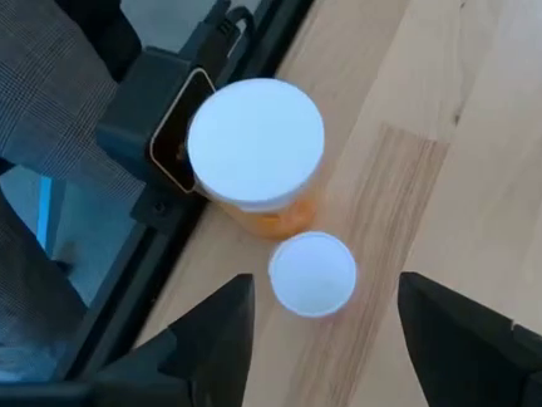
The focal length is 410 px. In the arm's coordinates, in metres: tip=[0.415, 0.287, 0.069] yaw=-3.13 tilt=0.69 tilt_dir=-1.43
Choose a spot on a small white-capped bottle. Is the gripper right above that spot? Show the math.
Small white-capped bottle: at (313, 271)
Where the gripper would land: (336, 297)
Offset right in the picture ≈ -0.007 m
Offset up in the picture ≈ 0.008 m
Picture right, in the arm's axes = (cos(yaw), sin(yaw)) = (cos(-3.13), sin(-3.13)) = (-1.000, -0.012)
Picture up, in the arm's axes = (-sin(yaw), cos(yaw)) = (0.012, -1.000)
Move = offset right × picture right + offset up × picture up = -0.007 × (-1.000, -0.012) + 0.008 × (0.012, -1.000) = (0.007, -0.008) m
Goal = tip + move = (0.415, 0.287) + (0.007, -0.008) = (0.422, 0.279) m
Distance to move = √(0.007² + (-0.008)²) = 0.011 m
Lined up (within 0.02 m)? 0.011 < 0.02, so yes
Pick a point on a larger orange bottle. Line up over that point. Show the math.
Larger orange bottle: at (257, 157)
Where the gripper would land: (336, 297)
Offset right in the picture ≈ -0.023 m
Offset up in the picture ≈ 0.044 m
Picture right, in the arm's axes = (cos(yaw), sin(yaw)) = (cos(-3.13), sin(-3.13)) = (-1.000, -0.012)
Picture up, in the arm's axes = (-sin(yaw), cos(yaw)) = (0.012, -1.000)
Move = offset right × picture right + offset up × picture up = -0.023 × (-1.000, -0.012) + 0.044 × (0.012, -1.000) = (0.024, -0.044) m
Goal = tip + move = (0.415, 0.287) + (0.024, -0.044) = (0.439, 0.243) m
Distance to move = √(0.024² + (-0.044)²) = 0.050 m
Lined up before the move (within 0.02 m)? 0.050 ≥ 0.02, so no
